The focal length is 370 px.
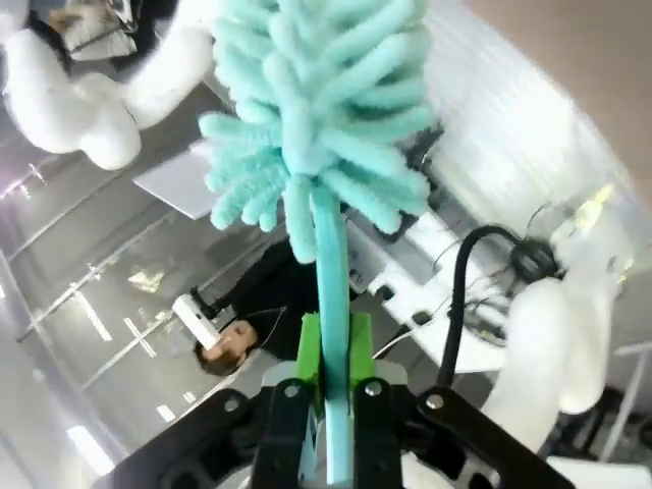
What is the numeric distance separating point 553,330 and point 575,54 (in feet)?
1.316

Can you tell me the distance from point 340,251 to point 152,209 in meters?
3.150

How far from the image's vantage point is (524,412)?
15.76 inches

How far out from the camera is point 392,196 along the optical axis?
10.5 centimetres

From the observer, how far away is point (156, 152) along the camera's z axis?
3.008 metres

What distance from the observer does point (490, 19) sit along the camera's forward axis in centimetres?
45.3

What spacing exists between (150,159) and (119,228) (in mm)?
693

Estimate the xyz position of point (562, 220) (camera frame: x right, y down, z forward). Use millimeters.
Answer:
(535, -70, 711)

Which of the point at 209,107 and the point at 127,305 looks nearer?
the point at 127,305

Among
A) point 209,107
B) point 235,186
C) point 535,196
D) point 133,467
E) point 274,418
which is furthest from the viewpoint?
point 209,107

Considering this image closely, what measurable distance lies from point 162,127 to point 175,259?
129.9 centimetres

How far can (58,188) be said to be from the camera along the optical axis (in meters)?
2.624

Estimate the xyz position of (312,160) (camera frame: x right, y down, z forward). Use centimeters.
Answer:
(-0.4, -2.6, 10.1)

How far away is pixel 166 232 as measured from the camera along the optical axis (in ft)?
9.395

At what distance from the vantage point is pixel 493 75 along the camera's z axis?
647 millimetres

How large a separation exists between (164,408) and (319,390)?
2.833 m

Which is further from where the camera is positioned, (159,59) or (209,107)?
(209,107)

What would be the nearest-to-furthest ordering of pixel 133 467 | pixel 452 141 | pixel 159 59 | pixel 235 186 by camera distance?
pixel 133 467 < pixel 235 186 < pixel 159 59 < pixel 452 141

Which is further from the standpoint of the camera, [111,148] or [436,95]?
[436,95]

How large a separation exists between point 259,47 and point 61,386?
3.074m

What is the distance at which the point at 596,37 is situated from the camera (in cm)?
34.3

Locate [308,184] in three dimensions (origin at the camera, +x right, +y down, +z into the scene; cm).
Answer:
(-0.5, -2.0, 10.6)

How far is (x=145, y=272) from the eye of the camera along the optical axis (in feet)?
8.861
